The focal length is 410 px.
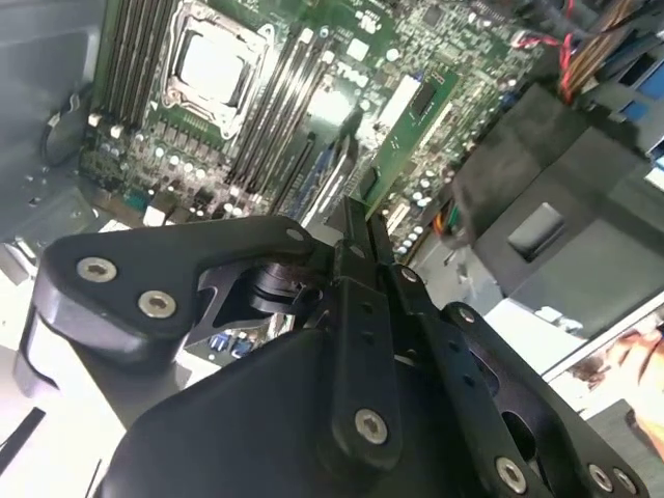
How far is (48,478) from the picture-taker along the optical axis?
1.511 meters

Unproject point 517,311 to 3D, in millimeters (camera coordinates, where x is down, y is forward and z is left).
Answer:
(41, 257, -117)

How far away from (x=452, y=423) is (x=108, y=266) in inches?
2.78

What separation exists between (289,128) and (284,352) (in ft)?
0.982

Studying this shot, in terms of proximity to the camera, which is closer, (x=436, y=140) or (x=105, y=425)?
(x=105, y=425)

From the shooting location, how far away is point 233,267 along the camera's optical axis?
0.322ft

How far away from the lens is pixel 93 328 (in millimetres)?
69

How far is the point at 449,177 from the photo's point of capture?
35.5 cm

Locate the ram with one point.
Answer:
(412, 125)

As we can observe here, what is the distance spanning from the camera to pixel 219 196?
15.84 inches

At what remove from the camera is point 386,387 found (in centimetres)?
7.5

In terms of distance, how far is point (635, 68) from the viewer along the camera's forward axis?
23.9 cm

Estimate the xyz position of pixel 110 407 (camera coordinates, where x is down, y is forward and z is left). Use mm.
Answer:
(26, 66, 36)

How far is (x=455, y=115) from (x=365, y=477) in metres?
0.323

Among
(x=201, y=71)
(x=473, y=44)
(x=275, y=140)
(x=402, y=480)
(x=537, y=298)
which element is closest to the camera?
(x=402, y=480)

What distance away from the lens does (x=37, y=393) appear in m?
0.083

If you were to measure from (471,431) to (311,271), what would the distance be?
0.060 meters

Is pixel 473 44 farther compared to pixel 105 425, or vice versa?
pixel 473 44
